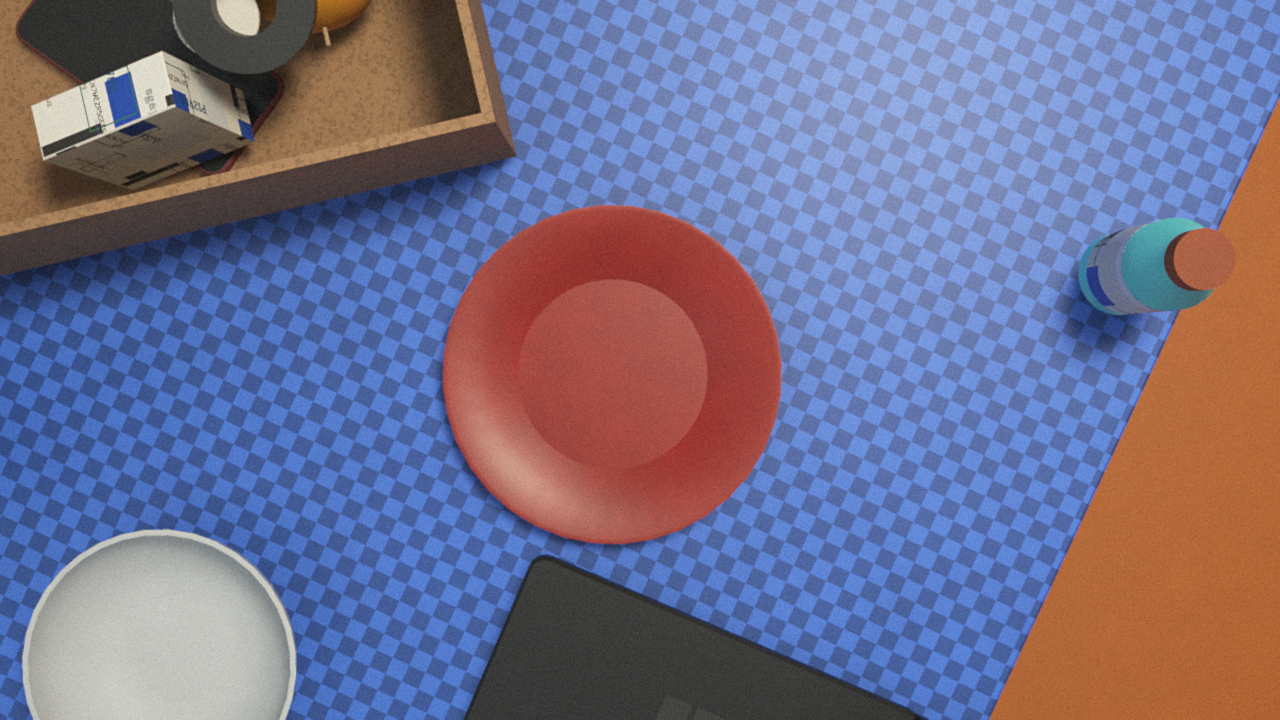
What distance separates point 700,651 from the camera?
0.800 metres

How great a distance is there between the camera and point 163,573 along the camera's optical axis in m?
0.804

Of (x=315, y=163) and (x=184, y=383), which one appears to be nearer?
(x=315, y=163)

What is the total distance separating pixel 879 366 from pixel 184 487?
0.402 meters

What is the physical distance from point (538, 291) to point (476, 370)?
0.056m

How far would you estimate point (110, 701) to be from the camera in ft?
2.632

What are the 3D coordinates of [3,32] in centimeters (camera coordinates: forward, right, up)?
(80.8, -36.1, 18.6)

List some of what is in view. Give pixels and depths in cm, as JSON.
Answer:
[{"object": "bowl", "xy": [160, 635], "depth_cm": 80.8}, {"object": "bottle", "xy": [1155, 267], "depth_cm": 71.0}]

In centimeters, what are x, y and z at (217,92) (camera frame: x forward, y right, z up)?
(76.0, -22.6, 14.3)

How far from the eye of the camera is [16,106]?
808 millimetres

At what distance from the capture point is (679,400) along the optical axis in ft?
2.648

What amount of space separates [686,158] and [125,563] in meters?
0.388

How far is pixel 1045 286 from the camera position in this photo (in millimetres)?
811

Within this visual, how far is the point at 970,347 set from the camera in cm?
81.1

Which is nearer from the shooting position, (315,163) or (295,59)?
(315,163)

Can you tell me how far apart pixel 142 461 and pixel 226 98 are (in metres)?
0.212

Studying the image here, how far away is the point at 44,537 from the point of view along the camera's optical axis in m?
0.811
